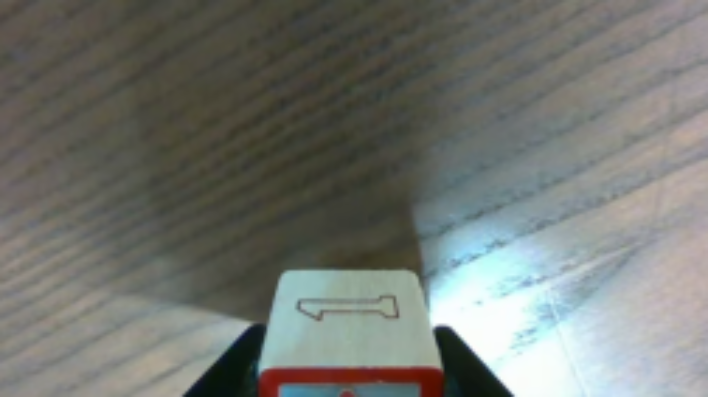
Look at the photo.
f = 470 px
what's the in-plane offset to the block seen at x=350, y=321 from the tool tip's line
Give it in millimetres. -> Move the gripper 2mm to the right and 13mm up.
